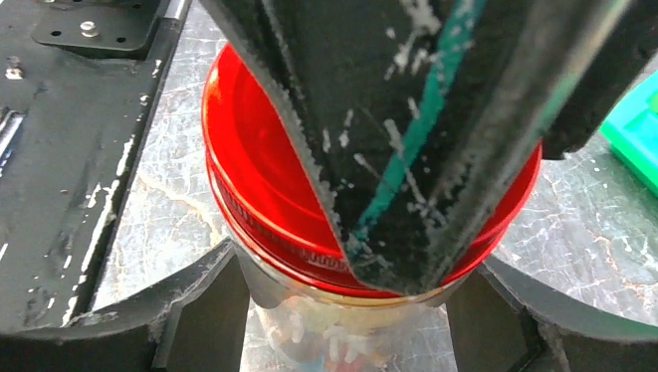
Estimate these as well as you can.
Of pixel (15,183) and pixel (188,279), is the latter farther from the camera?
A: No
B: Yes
A
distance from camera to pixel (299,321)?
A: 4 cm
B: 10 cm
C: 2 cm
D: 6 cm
B
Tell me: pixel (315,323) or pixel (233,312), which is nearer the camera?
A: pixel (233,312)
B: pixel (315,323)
B
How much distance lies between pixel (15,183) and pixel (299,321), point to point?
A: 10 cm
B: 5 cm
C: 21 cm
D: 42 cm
C
